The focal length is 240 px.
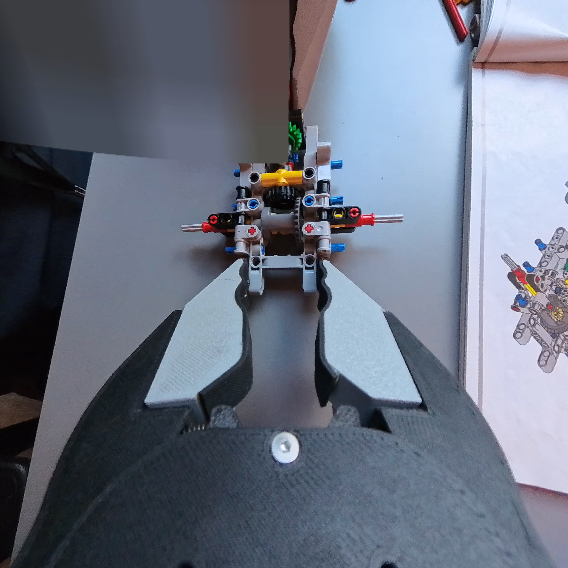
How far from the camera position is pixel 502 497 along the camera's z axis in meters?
0.046

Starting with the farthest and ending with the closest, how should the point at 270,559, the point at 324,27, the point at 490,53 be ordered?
the point at 490,53 → the point at 324,27 → the point at 270,559

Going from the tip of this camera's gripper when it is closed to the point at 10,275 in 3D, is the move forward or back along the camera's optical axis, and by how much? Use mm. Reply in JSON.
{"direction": "forward", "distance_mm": 41}

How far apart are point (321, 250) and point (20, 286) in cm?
25.1

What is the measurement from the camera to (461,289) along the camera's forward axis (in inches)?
5.72

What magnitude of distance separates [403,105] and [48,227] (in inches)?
12.13

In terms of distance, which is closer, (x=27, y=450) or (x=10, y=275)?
(x=10, y=275)

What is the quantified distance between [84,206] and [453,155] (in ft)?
0.897

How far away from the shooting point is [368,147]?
0.555 feet

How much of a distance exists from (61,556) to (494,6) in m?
0.310

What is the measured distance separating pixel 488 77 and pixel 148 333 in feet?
0.963

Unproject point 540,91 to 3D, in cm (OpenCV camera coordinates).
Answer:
(17.1, -12.8, 15.9)

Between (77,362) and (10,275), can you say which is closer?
(77,362)

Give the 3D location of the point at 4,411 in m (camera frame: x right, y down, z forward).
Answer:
(-1.091, 0.495, 0.929)

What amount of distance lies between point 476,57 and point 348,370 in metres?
0.235

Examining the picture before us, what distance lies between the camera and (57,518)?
4.3 cm

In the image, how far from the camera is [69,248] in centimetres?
23.0

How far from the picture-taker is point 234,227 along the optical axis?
0.149 metres

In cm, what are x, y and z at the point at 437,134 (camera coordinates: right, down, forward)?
(10.6, -10.3, 16.4)

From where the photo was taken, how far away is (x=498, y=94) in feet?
0.531

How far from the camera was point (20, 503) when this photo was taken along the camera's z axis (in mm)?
190

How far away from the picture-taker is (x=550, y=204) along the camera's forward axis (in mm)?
146

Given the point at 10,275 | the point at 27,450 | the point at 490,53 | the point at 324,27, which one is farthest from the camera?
the point at 27,450

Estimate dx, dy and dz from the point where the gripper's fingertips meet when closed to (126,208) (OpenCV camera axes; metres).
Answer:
(-0.120, -0.044, 0.029)

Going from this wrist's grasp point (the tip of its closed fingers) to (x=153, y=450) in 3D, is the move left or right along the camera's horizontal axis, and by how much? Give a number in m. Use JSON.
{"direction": "left", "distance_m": 0.027}

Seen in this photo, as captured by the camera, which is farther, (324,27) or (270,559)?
(324,27)

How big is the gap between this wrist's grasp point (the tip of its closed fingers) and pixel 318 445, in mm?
114
